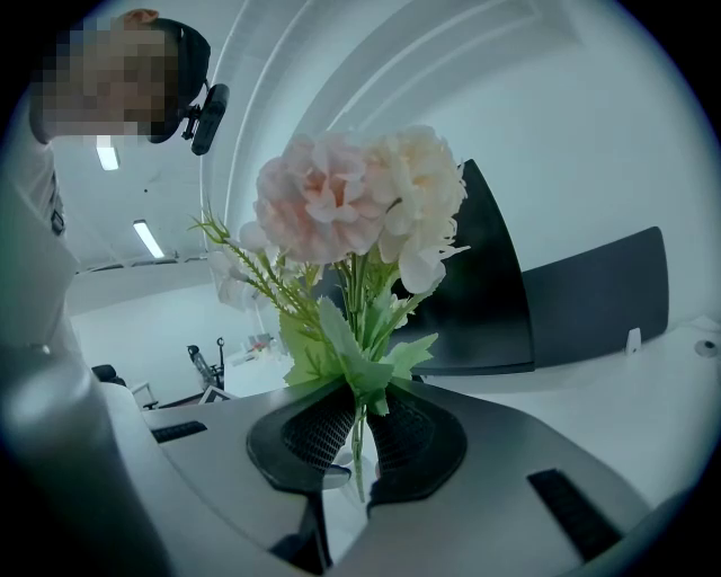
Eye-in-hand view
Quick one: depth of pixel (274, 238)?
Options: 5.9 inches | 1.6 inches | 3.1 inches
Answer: 3.1 inches
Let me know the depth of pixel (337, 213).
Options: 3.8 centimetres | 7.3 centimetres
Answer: 7.3 centimetres
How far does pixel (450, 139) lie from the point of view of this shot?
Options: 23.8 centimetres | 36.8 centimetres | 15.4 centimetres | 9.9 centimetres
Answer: 36.8 centimetres
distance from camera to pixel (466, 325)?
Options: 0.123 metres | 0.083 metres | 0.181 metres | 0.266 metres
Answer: 0.266 metres
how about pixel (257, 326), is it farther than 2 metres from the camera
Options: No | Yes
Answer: Yes
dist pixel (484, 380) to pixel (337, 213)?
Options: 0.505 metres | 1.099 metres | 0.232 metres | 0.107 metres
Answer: 0.505 metres
